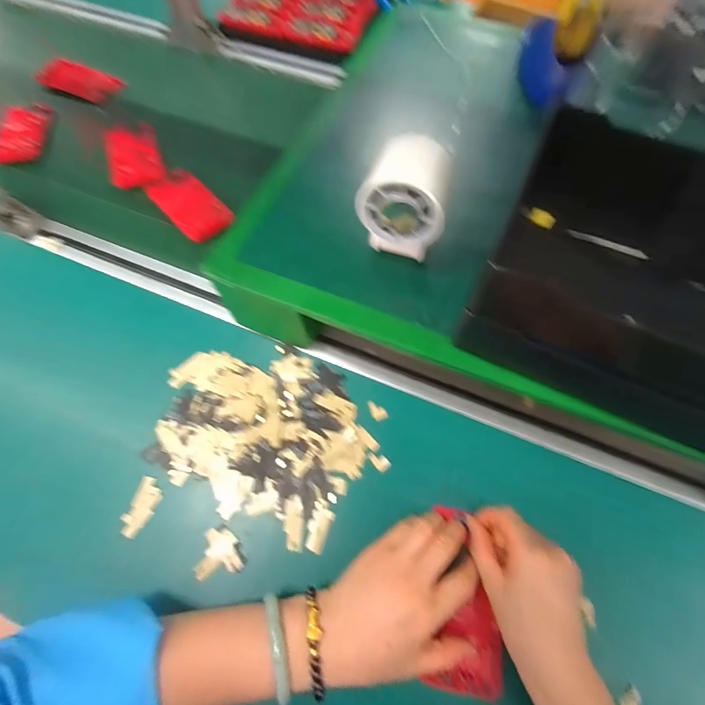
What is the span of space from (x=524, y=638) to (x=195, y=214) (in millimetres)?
531

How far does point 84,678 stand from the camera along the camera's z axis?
269 millimetres

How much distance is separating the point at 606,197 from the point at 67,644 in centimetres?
58.0

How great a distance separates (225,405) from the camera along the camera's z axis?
396 millimetres

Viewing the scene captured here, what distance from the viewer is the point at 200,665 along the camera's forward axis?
28.1cm

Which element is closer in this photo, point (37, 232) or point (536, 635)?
point (536, 635)

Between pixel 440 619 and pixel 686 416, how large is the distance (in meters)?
0.220

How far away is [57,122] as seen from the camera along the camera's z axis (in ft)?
1.839

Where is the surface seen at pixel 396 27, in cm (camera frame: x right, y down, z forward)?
(6.0, -44.5, 49.3)

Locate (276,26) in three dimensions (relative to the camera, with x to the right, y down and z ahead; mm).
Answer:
(-131, -562, 625)

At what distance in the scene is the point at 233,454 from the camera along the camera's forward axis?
1.239 feet

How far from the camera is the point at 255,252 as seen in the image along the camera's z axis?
1.141 feet

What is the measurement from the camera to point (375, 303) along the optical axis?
0.330 m

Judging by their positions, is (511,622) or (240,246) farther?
(240,246)

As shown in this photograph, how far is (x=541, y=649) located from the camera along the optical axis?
0.926 ft

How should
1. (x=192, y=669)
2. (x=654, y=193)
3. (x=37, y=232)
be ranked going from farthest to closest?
(x=37, y=232) → (x=654, y=193) → (x=192, y=669)

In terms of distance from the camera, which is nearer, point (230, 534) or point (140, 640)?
point (140, 640)

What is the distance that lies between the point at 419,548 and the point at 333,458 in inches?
4.32

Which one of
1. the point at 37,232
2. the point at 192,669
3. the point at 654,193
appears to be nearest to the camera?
the point at 192,669

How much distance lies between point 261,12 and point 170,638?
0.868 meters

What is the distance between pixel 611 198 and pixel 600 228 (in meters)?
0.030

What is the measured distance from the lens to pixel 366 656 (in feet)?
0.936

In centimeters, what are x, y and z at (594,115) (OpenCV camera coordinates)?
(24.2, -23.8, 36.3)
